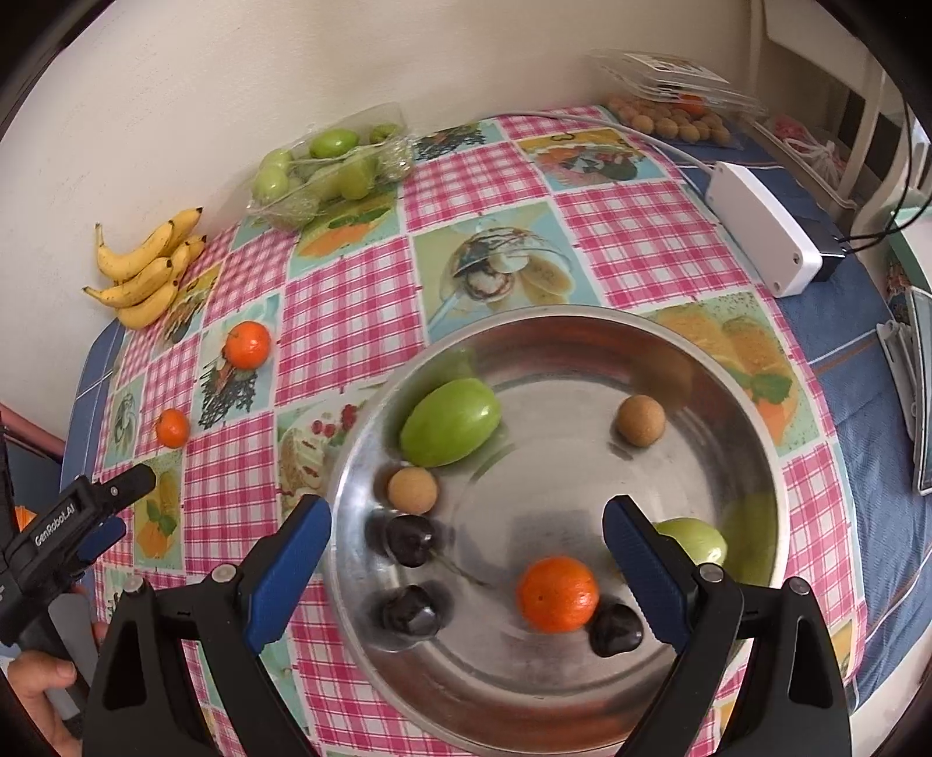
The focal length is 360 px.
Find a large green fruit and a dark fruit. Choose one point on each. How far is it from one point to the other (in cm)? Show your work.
Large green fruit: pixel (461, 413), depth ≈ 17.4 cm
Dark fruit: pixel (616, 629), depth ≈ 12.8 cm
Gap across the image ≈ 12.2 cm
Depth gap = 17.4 - 12.8 = 4.6 cm
Straight-line distance = sqrt(gap across the image^2 + depth gap^2) = sqrt(12.2^2 + 4.6^2) = 13.0 cm
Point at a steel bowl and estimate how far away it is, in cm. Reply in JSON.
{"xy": [493, 687], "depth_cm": 14.4}
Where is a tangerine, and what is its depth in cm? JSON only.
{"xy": [558, 592], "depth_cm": 13.3}
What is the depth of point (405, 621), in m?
0.150
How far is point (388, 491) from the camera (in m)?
0.184
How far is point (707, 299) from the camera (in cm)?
19.5
